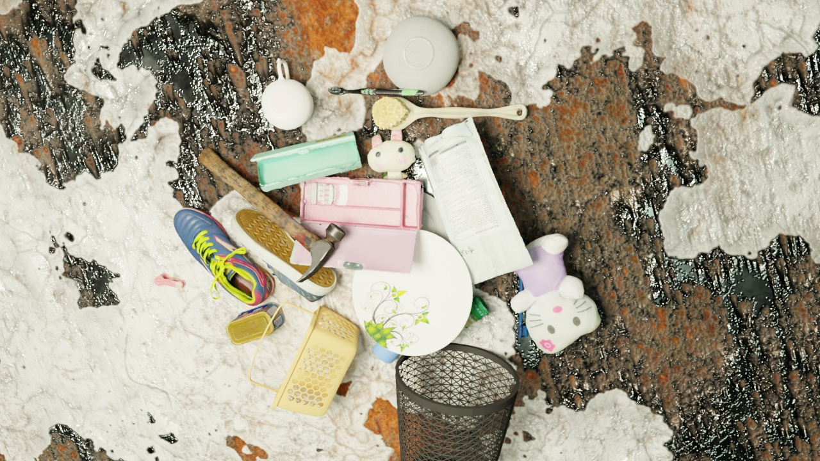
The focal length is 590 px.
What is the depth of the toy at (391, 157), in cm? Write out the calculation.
Edges: (391, 130), (391, 179)
True size ≈ 8.9 cm
Size in pixels = 179 − 130 = 49 px
Distance from the camera = focal length × true size / size in pixels = 590 × 8.9 / 49 = 107.2 cm
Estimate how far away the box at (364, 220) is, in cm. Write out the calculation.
Edges: (300, 221), (421, 221)
True size ≈ 22.0 cm
Size in pixels = 421 − 300 = 121 px
Distance from the camera = focal length × true size / size in pixels = 590 × 22.0 / 121 = 107.3 cm
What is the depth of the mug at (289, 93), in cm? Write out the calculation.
Edges: (283, 60), (284, 130)
True size ≈ 12.5 cm
Size in pixels = √((284 − 283)² + (130 − 60)²) = 70 px
Distance from the camera = focal length × true size / size in pixels = 590 × 12.5 / 70 = 105.4 cm
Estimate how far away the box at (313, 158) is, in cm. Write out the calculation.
Edges: (257, 173), (357, 148)
True size ≈ 18.2 cm
Size in pixels = √((357 − 257)² + (173 − 148)²) = 103 px
Distance from the camera = focal length × true size / size in pixels = 590 × 18.2 / 103 = 104.3 cm
